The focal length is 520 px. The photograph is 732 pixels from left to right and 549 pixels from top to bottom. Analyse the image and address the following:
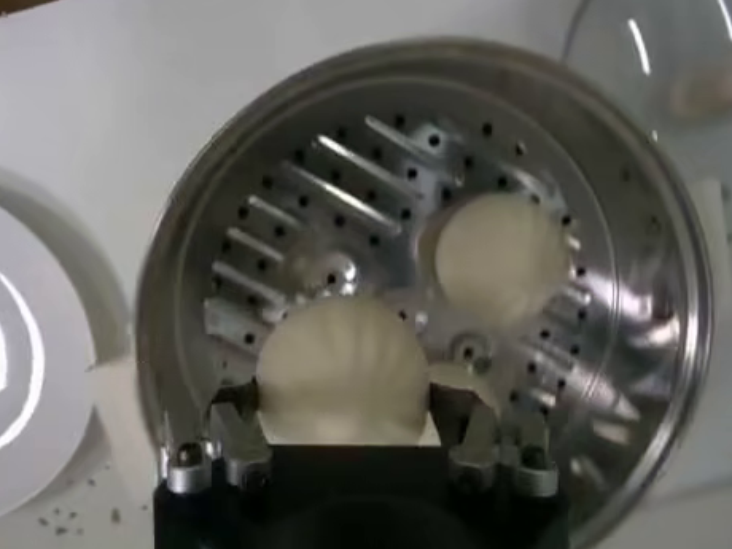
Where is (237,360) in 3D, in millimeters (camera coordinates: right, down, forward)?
(-82, 55, 326)

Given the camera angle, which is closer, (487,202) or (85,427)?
(487,202)

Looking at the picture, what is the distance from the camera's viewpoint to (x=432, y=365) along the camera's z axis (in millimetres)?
345

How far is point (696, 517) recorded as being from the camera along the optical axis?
0.579m

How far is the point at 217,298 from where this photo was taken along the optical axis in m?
0.316

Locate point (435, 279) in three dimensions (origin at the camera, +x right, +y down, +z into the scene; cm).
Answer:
(4.3, 0.3, 33.4)

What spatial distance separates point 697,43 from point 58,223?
1.924 ft

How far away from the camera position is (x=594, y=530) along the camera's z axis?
0.301 meters

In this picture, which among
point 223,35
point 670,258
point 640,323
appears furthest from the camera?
point 223,35

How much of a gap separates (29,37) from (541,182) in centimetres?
41.6

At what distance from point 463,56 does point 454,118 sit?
72 millimetres

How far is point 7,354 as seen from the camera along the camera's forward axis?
44.1 cm

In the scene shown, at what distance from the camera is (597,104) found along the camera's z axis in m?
0.257

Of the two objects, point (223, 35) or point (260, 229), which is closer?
point (260, 229)

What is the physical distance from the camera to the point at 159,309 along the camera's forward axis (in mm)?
269

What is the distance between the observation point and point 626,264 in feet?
1.105

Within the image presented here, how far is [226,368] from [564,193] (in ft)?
0.785
